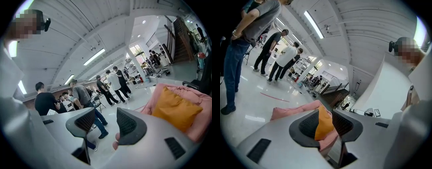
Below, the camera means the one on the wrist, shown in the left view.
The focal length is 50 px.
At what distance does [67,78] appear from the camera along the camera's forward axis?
3216 mm

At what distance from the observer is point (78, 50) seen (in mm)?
1659

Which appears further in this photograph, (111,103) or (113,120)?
(111,103)

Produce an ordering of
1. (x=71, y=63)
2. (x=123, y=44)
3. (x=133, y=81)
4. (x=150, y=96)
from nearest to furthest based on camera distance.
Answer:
(x=150, y=96)
(x=71, y=63)
(x=123, y=44)
(x=133, y=81)

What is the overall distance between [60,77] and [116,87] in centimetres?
344.7

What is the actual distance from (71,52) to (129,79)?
18.361 ft

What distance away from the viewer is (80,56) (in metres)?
2.091

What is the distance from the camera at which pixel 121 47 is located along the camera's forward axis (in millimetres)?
2698

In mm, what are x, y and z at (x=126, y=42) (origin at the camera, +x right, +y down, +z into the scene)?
(1234, -2490, 2376)

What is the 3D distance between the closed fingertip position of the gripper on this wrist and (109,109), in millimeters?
2423

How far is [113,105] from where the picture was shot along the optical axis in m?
2.372

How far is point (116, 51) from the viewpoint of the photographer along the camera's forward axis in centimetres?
288.4

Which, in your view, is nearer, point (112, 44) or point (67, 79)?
point (112, 44)

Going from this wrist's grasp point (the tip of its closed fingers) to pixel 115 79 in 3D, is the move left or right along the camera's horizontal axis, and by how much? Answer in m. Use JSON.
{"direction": "right", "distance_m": 0.391}

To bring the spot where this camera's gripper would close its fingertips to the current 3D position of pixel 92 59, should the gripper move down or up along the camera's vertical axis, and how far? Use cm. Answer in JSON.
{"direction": "up", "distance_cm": 119.7}

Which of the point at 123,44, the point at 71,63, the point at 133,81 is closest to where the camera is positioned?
the point at 71,63

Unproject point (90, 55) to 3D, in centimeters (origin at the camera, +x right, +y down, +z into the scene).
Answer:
(-85.3, -152.5, 237.5)

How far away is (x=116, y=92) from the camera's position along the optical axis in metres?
2.039

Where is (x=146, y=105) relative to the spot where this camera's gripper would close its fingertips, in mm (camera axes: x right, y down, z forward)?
(534, 226, 404)

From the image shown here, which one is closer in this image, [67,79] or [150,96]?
[150,96]

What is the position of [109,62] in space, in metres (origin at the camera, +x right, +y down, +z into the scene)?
(0.371, -2.050, 4.561)

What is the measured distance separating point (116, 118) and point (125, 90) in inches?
58.19

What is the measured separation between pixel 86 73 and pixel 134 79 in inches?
172.47

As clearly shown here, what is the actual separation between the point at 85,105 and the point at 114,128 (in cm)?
101.3

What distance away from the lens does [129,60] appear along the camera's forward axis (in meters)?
3.379

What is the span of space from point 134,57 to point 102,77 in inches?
124.12

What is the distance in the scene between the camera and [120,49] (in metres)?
2.945
